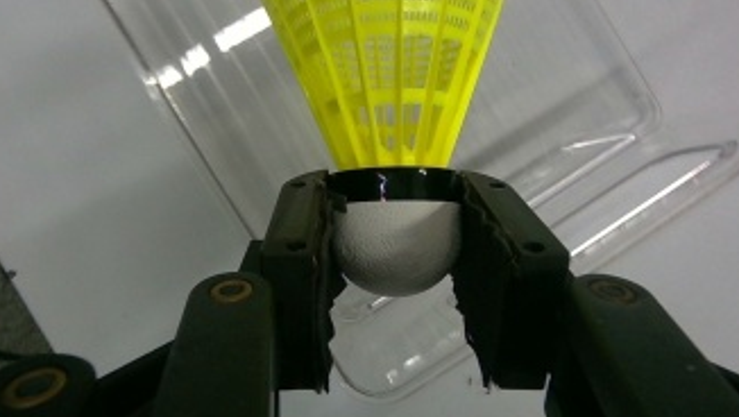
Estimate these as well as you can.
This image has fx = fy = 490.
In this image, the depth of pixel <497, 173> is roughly 19.1 centimeters.
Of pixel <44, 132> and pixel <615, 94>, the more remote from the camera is pixel <615, 94>.
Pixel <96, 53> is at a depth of 17.0 centimeters.
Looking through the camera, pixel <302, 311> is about 7.6 centimeters away.
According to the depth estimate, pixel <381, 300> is 18.5 centimeters from the camera.
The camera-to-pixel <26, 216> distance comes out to 16.8 centimeters.
